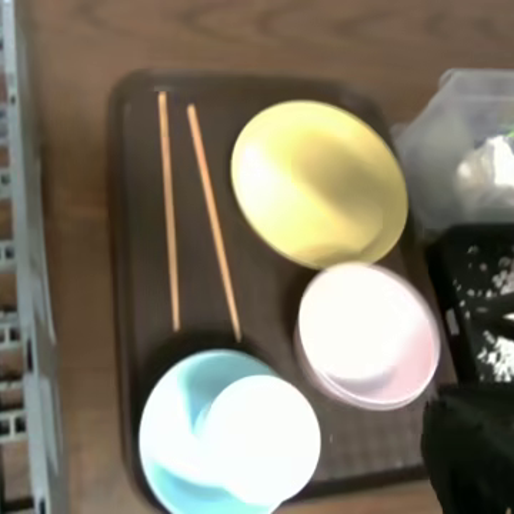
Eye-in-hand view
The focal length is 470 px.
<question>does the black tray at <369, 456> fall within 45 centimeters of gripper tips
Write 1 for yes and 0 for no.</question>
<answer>1</answer>
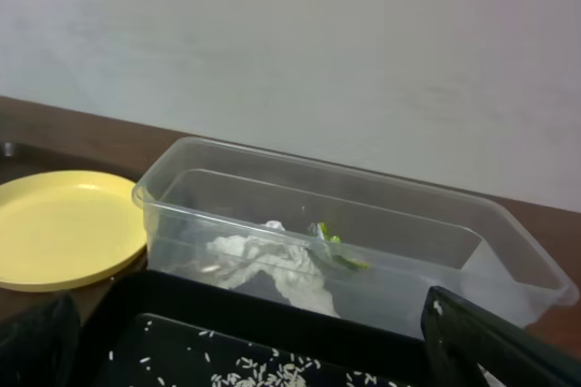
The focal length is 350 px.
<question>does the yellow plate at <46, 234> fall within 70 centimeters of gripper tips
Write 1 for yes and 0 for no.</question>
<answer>1</answer>
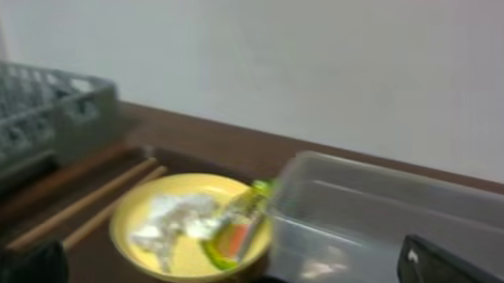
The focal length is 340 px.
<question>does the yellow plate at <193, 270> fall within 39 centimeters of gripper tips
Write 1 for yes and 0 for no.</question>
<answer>1</answer>
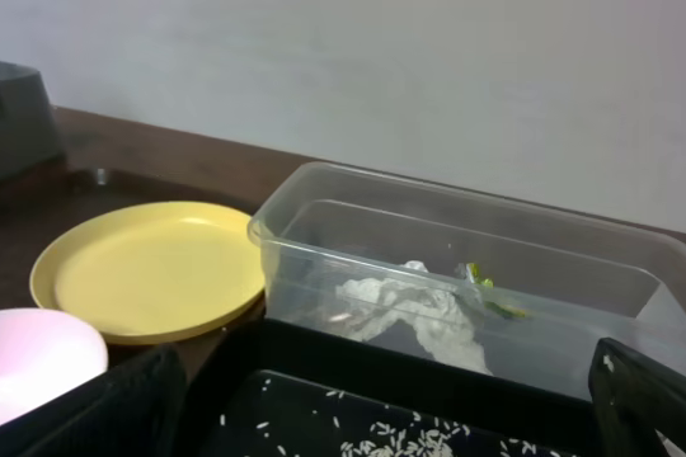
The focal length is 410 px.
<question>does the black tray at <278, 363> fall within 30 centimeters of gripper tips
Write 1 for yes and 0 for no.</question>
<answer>1</answer>
